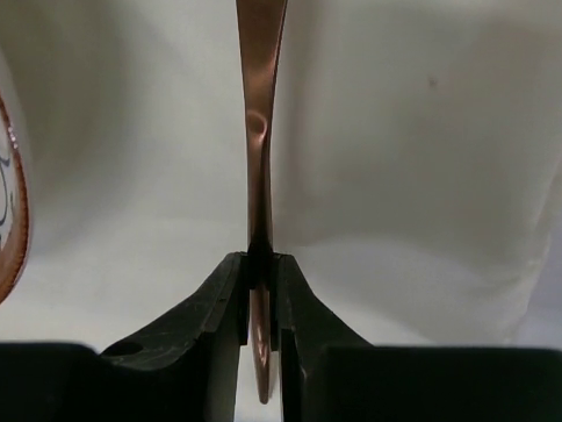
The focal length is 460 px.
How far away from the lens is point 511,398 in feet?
0.102

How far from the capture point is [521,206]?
126 mm

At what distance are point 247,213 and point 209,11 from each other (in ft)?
0.203

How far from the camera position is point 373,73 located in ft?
0.365

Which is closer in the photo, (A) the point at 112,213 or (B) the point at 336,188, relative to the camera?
(B) the point at 336,188

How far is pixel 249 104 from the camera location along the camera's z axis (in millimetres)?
113

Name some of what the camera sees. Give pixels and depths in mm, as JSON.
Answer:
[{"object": "placemat", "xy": [419, 163], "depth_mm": 123}, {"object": "copper knife", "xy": [263, 105], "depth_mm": 113}]

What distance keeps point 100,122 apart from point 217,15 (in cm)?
5.1

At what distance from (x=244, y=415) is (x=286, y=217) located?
5.16 inches

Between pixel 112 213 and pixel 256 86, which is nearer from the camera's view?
pixel 256 86

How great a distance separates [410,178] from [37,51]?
10.9 cm

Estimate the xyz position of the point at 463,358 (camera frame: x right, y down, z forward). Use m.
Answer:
(0.013, 0.011, 0.033)

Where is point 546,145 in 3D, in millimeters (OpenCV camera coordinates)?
(67, -16, 114)

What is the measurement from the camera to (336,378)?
3.2 cm

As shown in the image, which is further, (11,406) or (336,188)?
(336,188)

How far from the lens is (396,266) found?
0.146m

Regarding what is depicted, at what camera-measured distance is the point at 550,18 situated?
95mm

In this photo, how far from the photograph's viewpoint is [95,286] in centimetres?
18.3
